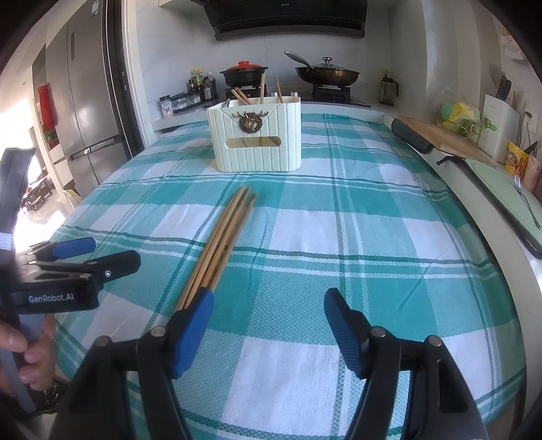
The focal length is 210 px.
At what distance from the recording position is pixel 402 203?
27.3 centimetres

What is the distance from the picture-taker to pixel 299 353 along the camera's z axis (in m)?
0.14

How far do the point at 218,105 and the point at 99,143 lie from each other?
1.04 meters

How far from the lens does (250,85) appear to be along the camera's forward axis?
867mm

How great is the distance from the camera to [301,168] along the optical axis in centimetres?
36.9

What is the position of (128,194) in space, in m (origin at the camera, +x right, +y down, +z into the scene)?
(-0.296, -0.084, 0.364)

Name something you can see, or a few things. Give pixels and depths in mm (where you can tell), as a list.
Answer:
- lidded pan (327, 74): 695 mm
- cutting board (440, 135)
- fridge (88, 112)
- holder (256, 138): 326 mm
- black pot (245, 76): 808 mm
- chopsticks (220, 244): 234 mm

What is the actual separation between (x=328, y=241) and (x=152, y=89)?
1081 mm

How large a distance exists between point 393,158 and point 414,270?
328 millimetres

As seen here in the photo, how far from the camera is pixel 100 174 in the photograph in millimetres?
991

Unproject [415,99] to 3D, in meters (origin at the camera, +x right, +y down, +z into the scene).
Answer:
(0.700, -0.642, 0.639)

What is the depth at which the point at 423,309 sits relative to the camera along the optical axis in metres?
0.15

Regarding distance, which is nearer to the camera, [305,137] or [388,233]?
[388,233]

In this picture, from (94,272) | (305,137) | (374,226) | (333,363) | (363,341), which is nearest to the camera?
(363,341)

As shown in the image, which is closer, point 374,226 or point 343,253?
point 343,253

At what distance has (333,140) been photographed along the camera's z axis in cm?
47.9

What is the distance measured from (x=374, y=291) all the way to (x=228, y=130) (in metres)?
0.32

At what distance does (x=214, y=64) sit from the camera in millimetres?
1004
